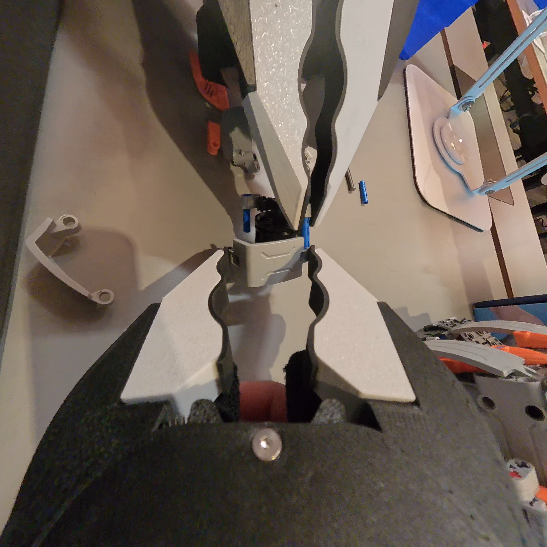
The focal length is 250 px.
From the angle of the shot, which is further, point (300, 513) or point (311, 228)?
point (311, 228)

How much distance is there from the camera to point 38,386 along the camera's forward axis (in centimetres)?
11.2

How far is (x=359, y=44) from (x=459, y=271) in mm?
288

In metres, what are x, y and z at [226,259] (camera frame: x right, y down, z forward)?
(-0.023, -0.007, 0.121)

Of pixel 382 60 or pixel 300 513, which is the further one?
pixel 382 60

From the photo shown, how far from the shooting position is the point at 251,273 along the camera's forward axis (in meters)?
0.130

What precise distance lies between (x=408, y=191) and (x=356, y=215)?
0.101m

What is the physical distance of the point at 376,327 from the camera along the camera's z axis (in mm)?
82

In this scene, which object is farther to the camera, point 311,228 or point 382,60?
point 311,228

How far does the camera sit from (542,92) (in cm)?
125.6

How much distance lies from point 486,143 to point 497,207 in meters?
0.127

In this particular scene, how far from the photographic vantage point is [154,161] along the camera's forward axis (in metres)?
0.159

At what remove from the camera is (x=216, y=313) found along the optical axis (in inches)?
3.61

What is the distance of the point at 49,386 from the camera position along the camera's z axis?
0.113 m

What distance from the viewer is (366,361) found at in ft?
0.233

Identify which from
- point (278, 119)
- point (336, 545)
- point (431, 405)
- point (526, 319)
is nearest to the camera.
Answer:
point (336, 545)

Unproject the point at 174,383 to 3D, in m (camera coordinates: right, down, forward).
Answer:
(-0.026, 0.028, 0.064)

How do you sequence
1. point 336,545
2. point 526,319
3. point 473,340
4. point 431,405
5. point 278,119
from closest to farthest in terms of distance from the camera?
point 336,545
point 431,405
point 278,119
point 473,340
point 526,319

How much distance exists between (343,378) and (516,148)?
2.851m

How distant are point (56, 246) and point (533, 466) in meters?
0.234

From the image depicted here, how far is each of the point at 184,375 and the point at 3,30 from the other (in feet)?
0.625

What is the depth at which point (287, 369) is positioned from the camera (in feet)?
0.558

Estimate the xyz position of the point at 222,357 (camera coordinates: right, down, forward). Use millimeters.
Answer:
(-15, 24, 71)
